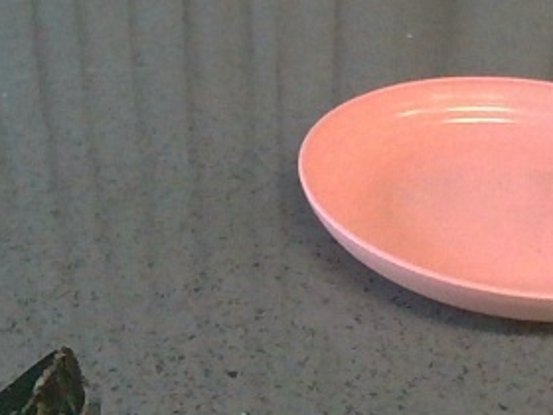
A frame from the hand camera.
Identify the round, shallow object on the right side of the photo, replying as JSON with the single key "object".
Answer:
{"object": "plate"}
does the spot at pixel <427, 253> sit further than 10 centimetres away from the lens
Write 1 for yes and 0 for no.
Answer:
1
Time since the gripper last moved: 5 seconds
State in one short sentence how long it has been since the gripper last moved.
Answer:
It has been 5 seconds since the gripper last moved.
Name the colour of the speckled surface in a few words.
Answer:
Grey with dark specks
Is the grey speckled table near <93, 301> nearer to the camera than the spot at pixel <247, 157>, or the other way round?
Answer:
The grey speckled table near <93, 301>
The spot at pixel <208, 414> — depth in centimetres?
Answer:
About 25.6 centimetres
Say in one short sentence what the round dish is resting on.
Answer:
The round dish is resting on a speckled surface.
